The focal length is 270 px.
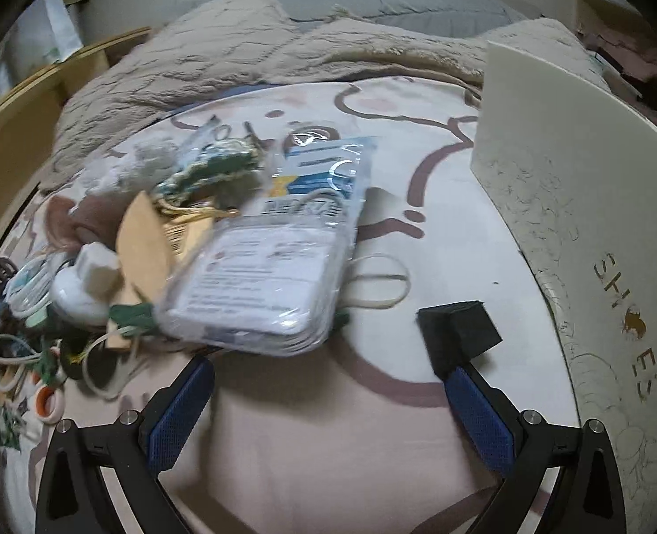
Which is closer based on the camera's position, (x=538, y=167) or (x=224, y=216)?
(x=538, y=167)

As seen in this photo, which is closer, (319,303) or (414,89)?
(319,303)

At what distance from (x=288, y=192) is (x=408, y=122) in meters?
0.184

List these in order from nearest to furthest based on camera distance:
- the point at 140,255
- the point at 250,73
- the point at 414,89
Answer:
the point at 140,255, the point at 414,89, the point at 250,73

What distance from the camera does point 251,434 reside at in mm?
98

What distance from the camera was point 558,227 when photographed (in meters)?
0.103

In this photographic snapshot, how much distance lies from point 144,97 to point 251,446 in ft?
1.895

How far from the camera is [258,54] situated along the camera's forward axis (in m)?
0.436

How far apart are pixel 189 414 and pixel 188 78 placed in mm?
579

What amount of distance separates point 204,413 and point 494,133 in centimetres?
24.4

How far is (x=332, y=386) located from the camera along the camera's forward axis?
109mm

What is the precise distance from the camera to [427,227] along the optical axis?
0.159 meters

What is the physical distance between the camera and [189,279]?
0.353 feet

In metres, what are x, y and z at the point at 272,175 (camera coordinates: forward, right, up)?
(0.203, -0.044, 0.072)

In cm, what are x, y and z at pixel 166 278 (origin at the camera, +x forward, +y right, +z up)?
(11.0, -7.5, -0.4)

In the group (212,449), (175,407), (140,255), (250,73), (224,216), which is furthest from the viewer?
(250,73)

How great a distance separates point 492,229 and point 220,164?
7.27 inches

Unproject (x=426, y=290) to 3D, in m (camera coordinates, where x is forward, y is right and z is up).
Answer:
(0.133, 0.050, -0.011)

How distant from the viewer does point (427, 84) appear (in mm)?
288

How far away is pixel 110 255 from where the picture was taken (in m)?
0.125

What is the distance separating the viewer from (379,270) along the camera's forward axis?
0.142 m

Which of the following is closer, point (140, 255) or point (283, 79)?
point (140, 255)

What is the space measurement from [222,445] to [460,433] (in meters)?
0.103
